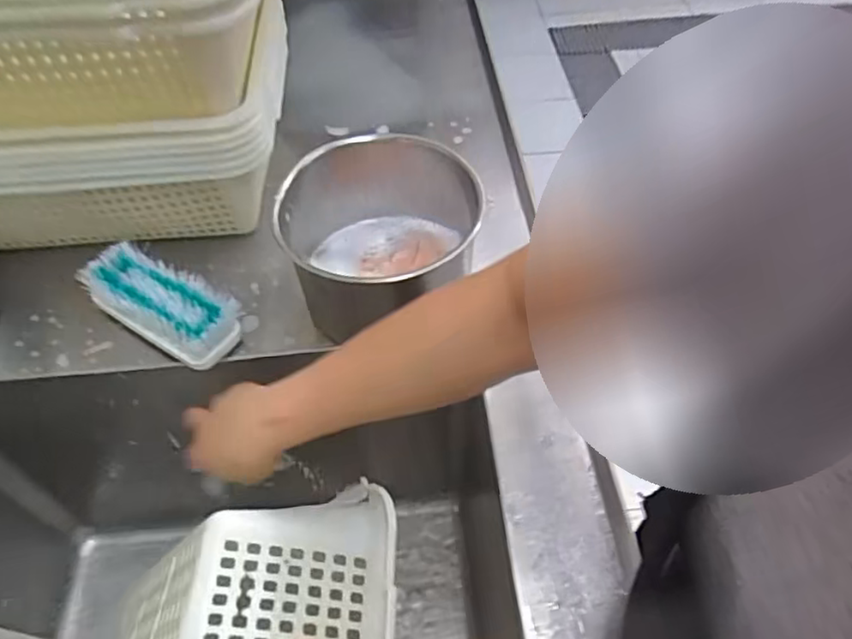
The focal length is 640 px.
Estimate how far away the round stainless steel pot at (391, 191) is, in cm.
58.1
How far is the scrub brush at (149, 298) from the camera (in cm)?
59.4
